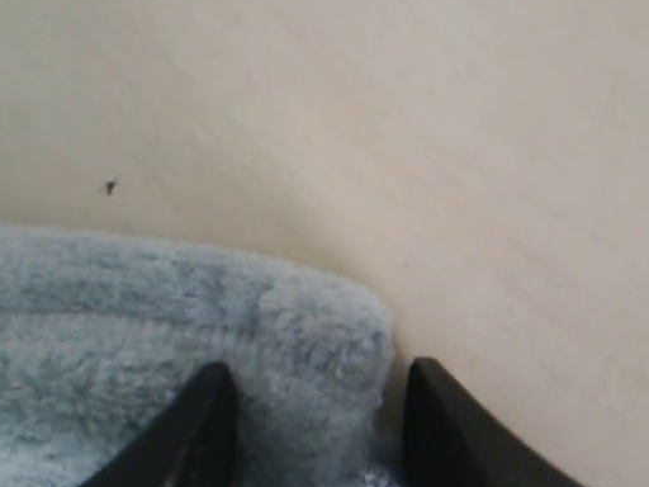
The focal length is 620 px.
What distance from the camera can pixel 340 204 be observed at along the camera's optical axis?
121 millimetres

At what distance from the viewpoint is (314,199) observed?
121 mm

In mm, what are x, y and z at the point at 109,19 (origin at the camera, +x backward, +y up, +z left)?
(-124, 44, 42)

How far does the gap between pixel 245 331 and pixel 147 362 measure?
1.8 centimetres

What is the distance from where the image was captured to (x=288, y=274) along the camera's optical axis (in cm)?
11.2

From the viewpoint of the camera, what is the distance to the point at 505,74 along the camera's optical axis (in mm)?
118

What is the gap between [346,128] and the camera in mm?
121

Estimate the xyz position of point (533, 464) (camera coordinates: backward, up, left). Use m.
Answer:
(-0.082, -0.029, -0.027)

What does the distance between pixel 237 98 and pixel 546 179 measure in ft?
0.200

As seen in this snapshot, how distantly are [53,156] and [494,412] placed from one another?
0.324 ft

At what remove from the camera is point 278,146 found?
0.399 ft

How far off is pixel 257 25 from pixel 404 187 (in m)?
0.042

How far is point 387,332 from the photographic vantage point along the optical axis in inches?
4.41

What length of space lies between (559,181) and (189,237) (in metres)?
0.072

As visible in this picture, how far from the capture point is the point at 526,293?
0.118 meters

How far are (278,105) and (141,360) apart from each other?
0.054m

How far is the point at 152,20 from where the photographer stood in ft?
0.405

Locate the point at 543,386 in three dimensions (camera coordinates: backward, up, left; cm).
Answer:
(-11.8, -2.7, -4.1)
